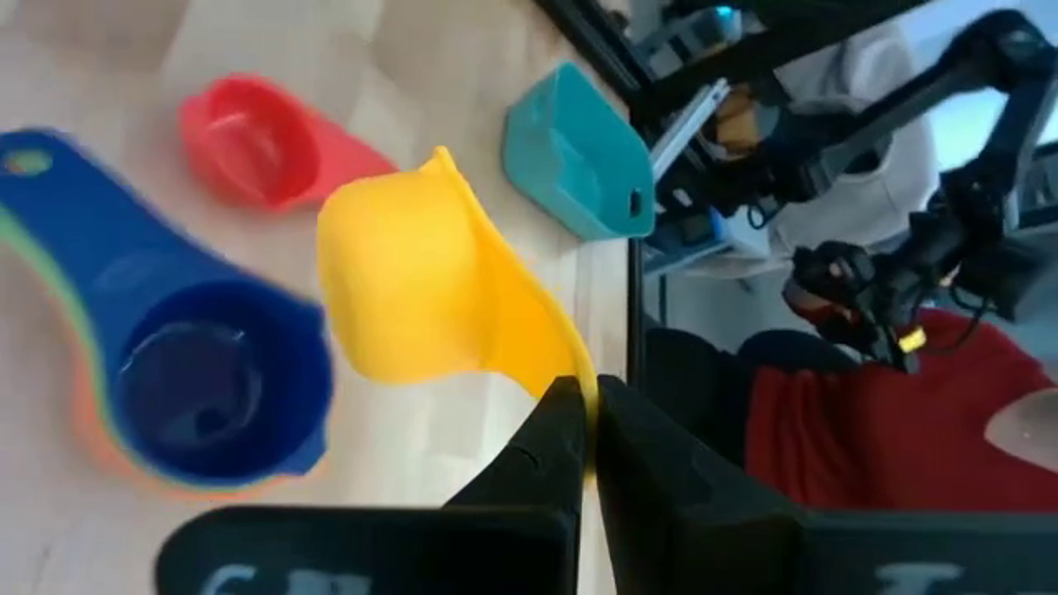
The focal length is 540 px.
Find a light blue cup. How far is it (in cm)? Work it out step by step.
Pixel: (574, 149)
Edge pixels: (522, 100), (645, 236)
Apparent size = √((645 - 522)² + (236 - 100)²) = 183 px
Real size ≈ 16.4 cm
Distance = focal length · real size / apparent size = 540 · 16.4 / 183 = 48.4 cm
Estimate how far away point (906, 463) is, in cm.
69.6
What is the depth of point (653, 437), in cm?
7.7
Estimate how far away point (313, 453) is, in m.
0.21
